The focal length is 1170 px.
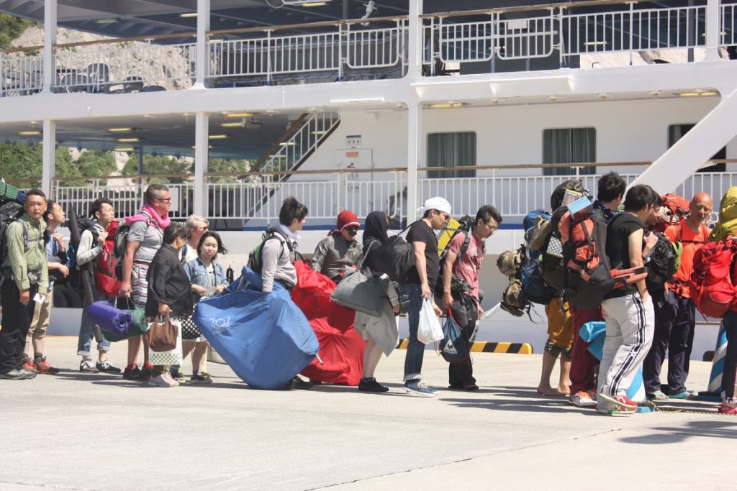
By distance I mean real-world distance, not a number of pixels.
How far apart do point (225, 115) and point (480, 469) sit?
56.3ft

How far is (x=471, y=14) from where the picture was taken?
19547mm

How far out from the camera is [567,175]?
824 inches

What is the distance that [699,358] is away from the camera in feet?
54.7

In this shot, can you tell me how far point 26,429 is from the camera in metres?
7.62

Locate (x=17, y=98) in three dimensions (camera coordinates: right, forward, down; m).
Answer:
(-7.11, 23.67, -2.97)

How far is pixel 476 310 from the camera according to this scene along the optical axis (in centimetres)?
1065

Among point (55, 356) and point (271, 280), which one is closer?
point (271, 280)

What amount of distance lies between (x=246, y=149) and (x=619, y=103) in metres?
14.1

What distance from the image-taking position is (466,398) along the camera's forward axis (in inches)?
390

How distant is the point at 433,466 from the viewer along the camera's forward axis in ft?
20.9

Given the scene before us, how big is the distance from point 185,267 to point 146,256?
0.61 m

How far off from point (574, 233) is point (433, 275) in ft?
5.93

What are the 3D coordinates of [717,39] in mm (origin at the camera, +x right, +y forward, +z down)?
(5560, 18594, -3287)

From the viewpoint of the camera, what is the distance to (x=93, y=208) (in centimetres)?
1212

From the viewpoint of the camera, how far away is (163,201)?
1116 cm

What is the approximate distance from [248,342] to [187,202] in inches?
504

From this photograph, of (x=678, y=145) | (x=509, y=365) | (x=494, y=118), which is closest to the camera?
(x=509, y=365)

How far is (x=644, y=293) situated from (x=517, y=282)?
2031 mm

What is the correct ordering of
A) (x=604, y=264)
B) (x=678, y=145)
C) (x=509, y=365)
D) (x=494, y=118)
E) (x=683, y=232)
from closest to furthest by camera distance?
(x=604, y=264), (x=683, y=232), (x=509, y=365), (x=678, y=145), (x=494, y=118)

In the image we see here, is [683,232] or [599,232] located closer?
[599,232]

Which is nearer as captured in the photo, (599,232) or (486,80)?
(599,232)

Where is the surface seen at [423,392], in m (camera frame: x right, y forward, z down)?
(0.47, 10.05, 1.26)
